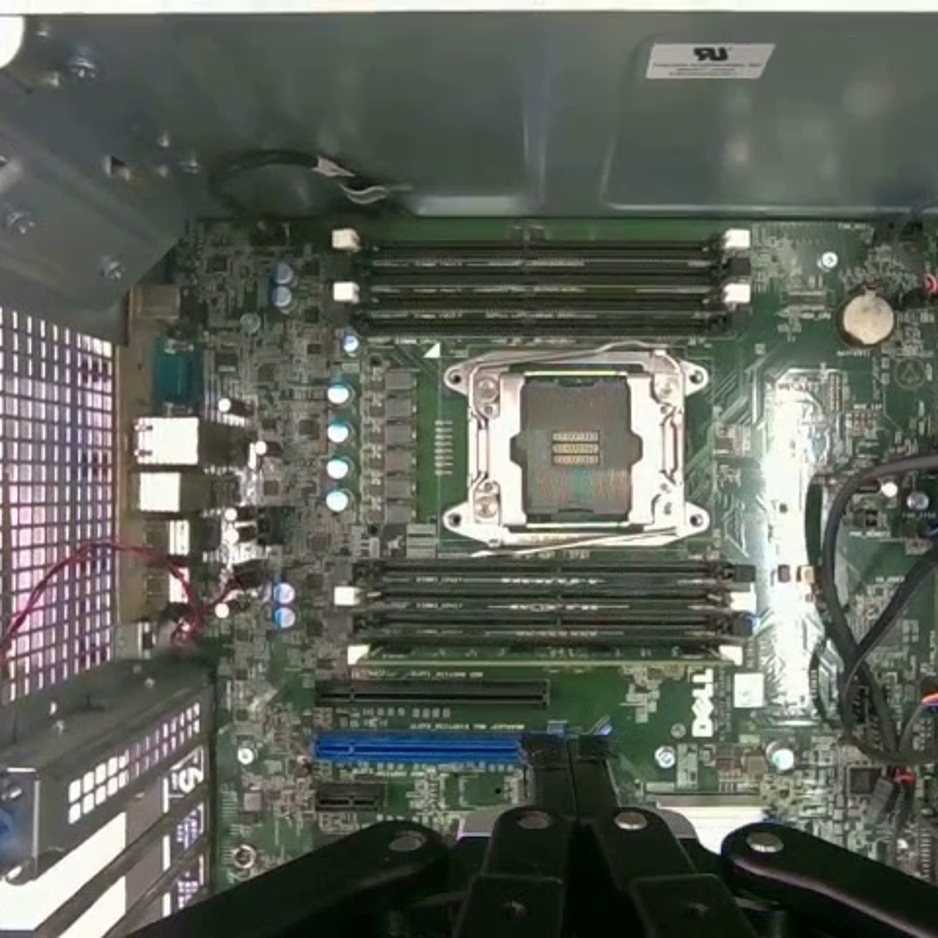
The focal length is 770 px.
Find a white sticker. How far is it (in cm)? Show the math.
Pixel: (708, 59)
Edges: (647, 61), (768, 61)
Apparent span = 768 - 647 = 121 px
Physical span ≈ 3.1 cm
Depth = focal length * physical span / apparent span = 770 * 3.1 / 121 = 19.7 cm
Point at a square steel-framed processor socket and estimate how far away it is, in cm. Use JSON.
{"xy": [575, 448], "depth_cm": 30.3}
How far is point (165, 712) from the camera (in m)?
0.267
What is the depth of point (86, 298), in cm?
24.3
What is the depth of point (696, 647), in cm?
30.2
